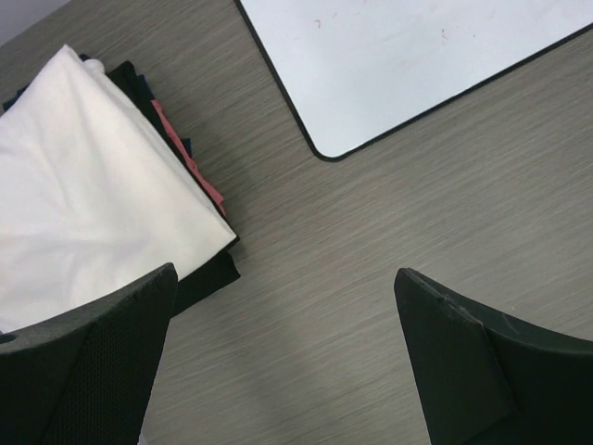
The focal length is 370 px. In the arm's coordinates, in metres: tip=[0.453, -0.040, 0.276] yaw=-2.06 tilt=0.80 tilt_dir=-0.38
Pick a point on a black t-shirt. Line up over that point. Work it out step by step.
Black t-shirt: at (208, 279)
Where the gripper would land: (316, 220)
Gap right in the picture: about -0.105 m
Gap up in the picture: about -0.056 m
Picture right, in the arm's axes = (cos(yaw), sin(yaw)) = (cos(-2.06), sin(-2.06)) = (-0.470, -0.883)
Picture up, in the arm's axes = (-sin(yaw), cos(yaw)) = (0.883, -0.470)
Move = gap right * picture right + gap up * picture up = -0.105 * (-0.470, -0.883) + (-0.056) * (0.883, -0.470) = (0.000, 0.119) m
Goal = tip + move = (0.453, -0.040) + (0.000, 0.119) = (0.453, 0.079) m
Length of the move = sqrt(0.000^2 + 0.119^2) = 0.119 m
Lined up before moving (within 0.02 m)? 0.119 >= 0.02, so no
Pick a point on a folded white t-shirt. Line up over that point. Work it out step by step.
Folded white t-shirt: at (94, 185)
Where the gripper would land: (316, 220)
Gap right in the picture: about -0.196 m
Gap up in the picture: about 0.037 m
Picture right, in the arm's axes = (cos(yaw), sin(yaw)) = (cos(-2.06), sin(-2.06)) = (-0.470, -0.883)
Picture up, in the arm's axes = (-sin(yaw), cos(yaw)) = (0.883, -0.470)
Move = gap right * picture right + gap up * picture up = -0.196 * (-0.470, -0.883) + 0.037 * (0.883, -0.470) = (0.125, 0.156) m
Goal = tip + move = (0.453, -0.040) + (0.125, 0.156) = (0.578, 0.116) m
Length of the move = sqrt(0.125^2 + 0.156^2) = 0.200 m
Lined up before moving (within 0.02 m)? 0.200 >= 0.02, so no
